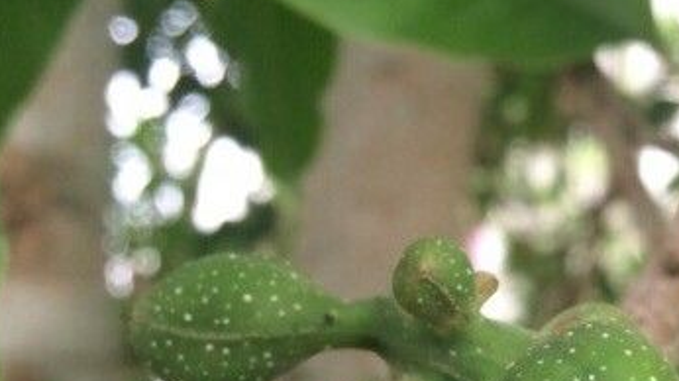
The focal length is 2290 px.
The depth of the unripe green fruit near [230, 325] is 23.5 centimeters.
